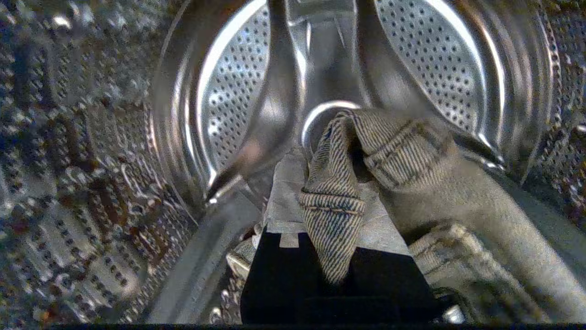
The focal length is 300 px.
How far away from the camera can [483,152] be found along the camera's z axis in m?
0.507
